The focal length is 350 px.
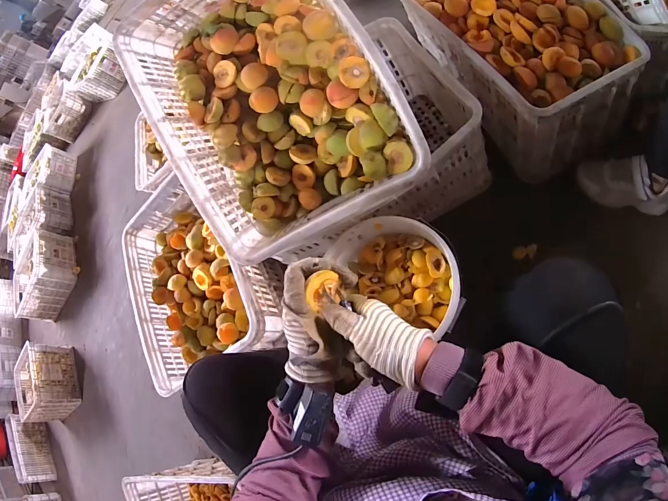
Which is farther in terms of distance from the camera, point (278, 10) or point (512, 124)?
point (512, 124)

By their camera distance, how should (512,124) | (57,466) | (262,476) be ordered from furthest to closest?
(57,466) > (512,124) > (262,476)

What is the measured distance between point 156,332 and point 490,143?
980mm

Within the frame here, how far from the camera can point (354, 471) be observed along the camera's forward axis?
1.334 feet

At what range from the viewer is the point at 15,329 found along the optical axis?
2.060m

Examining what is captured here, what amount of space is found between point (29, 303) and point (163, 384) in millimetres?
1624

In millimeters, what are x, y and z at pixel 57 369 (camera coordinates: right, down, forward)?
(-1429, 617, 1327)

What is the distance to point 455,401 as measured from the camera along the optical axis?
0.977 feet

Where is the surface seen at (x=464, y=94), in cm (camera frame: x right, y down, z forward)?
(22.7, -26.9, 53.3)

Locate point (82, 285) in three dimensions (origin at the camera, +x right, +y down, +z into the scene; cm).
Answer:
(-139.4, 18.8, 158.2)

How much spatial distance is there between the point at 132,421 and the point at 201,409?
3.311 ft

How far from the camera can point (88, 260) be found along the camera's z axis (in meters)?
1.565

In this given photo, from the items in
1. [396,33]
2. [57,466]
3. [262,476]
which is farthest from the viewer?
[57,466]

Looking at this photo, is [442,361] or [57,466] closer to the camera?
[442,361]

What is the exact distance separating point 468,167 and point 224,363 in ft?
1.831

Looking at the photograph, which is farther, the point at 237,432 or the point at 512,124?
the point at 512,124

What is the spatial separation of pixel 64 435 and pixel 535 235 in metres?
2.525

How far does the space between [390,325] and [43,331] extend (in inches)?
101.27

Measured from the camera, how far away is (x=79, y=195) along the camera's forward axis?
1834 millimetres

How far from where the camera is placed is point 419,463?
1.176ft

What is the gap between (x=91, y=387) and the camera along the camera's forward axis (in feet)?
4.240

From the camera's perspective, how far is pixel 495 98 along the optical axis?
0.589m

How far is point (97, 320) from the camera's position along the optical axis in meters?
1.382
